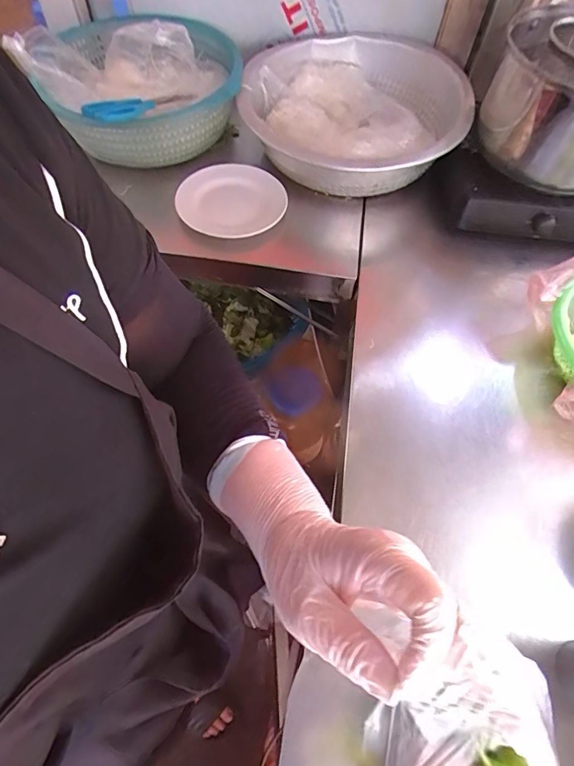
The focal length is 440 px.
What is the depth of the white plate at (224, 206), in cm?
68.1
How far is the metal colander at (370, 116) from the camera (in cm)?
72.7
